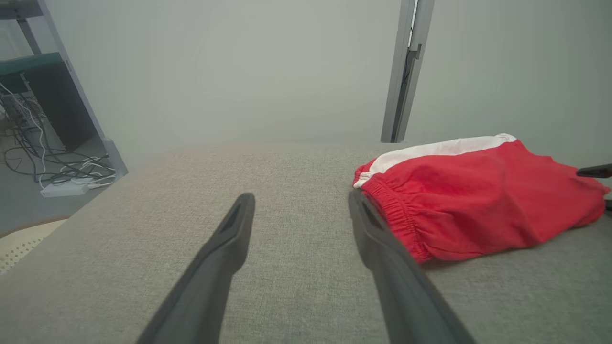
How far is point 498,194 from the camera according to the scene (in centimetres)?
18.0

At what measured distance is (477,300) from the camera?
16.6cm

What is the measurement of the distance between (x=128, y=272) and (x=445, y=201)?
0.273m

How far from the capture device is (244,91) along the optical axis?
65.0cm

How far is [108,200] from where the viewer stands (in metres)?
0.302

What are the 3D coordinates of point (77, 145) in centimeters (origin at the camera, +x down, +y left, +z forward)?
(-21.4, 135.4, 133.2)

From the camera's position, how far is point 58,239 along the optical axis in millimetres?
247

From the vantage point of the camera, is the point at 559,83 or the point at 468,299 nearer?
the point at 468,299

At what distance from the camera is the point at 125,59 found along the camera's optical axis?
62.6 centimetres

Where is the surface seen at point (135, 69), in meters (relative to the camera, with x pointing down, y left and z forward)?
(-0.313, 0.477, 0.639)

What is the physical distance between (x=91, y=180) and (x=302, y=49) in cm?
111.9

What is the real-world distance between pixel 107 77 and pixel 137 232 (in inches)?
26.51

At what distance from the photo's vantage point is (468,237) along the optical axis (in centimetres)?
17.9

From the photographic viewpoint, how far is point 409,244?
171 mm

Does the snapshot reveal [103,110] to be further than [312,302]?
Yes

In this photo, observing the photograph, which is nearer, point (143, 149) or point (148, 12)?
point (148, 12)

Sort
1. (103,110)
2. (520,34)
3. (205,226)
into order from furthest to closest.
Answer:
(103,110)
(520,34)
(205,226)

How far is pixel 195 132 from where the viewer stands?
2.397 feet

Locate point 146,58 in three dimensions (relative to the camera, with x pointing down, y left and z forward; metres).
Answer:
(-0.336, 0.433, 0.620)

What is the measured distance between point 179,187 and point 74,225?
12.2cm

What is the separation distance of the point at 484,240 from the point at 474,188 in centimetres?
4.1

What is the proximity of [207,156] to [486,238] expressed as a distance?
0.387 m

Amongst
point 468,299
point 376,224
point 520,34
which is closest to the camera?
point 376,224
